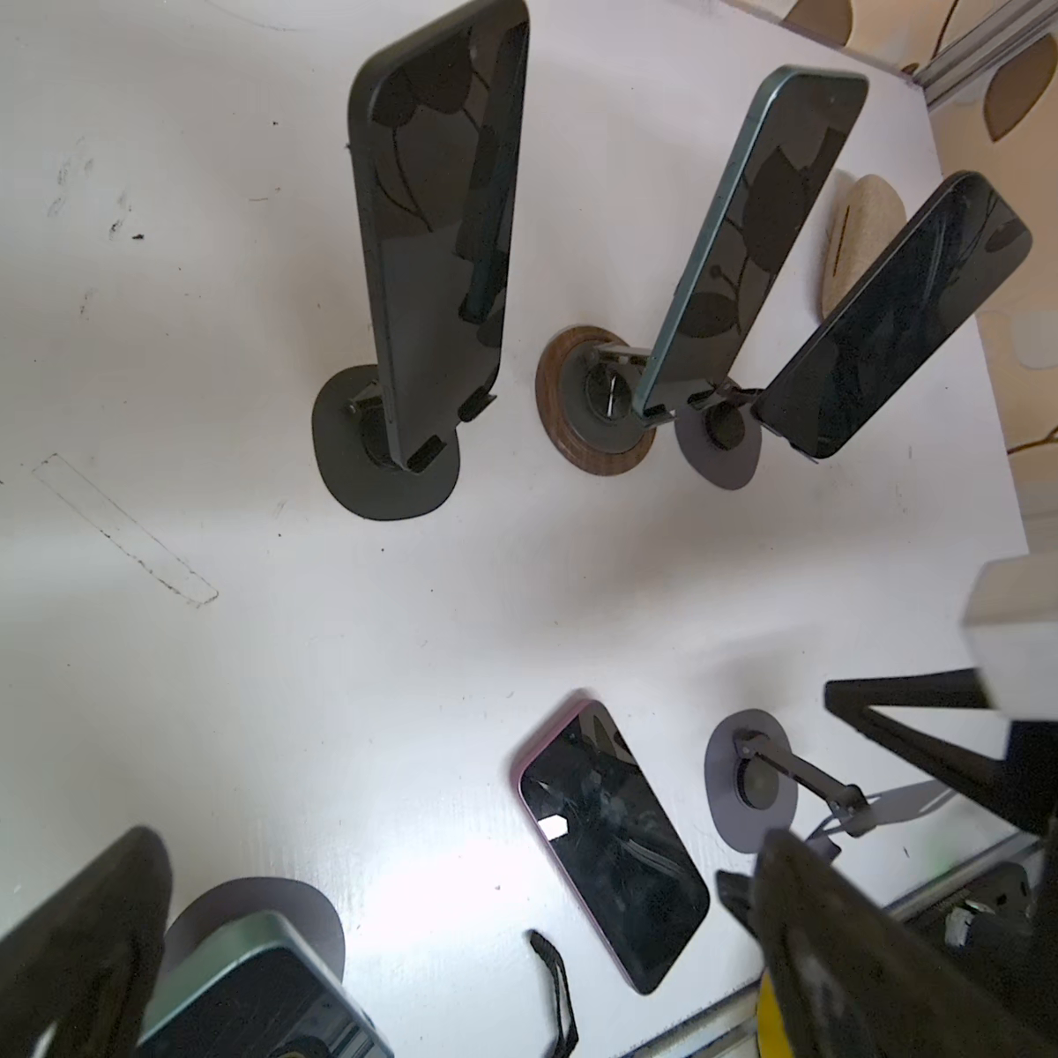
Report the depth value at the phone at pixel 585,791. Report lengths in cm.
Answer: 32.5 cm.
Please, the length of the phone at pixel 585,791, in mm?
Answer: 145 mm.
